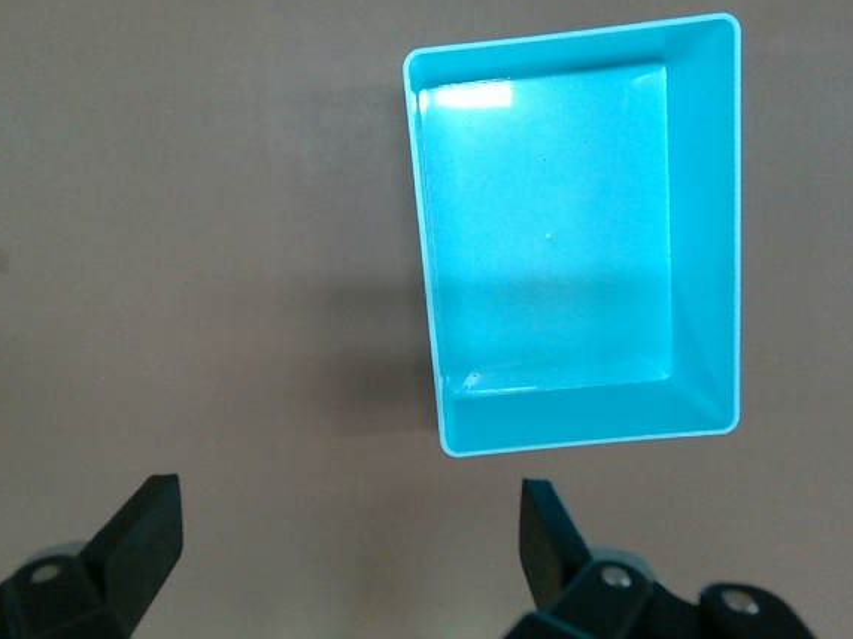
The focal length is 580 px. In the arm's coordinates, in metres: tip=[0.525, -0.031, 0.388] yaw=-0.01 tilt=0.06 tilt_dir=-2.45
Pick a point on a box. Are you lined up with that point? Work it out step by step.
Box: at (704, 222)
Spot straight below the gripper: (397, 283)
Offset right in the picture ~ 0.254 m
Offset up in the picture ~ 0.058 m
Picture right, in the arm's axes = (cos(yaw), sin(yaw)) = (cos(-0.01), sin(-0.01)) = (1.000, -0.010)
Picture up, in the arm's axes = (-sin(yaw), cos(yaw)) = (0.010, 1.000)
Move = offset right * picture right + offset up * picture up = 0.254 * (1.000, -0.010) + 0.058 * (0.010, 1.000) = (0.255, 0.055) m
Target = tip + move = (0.525, -0.031) + (0.255, 0.055) = (0.780, 0.024) m
Length of the move = sqrt(0.255**2 + 0.055**2) = 0.261 m
Lined up (within 0.02 m)? 0.261 >= 0.02, so no
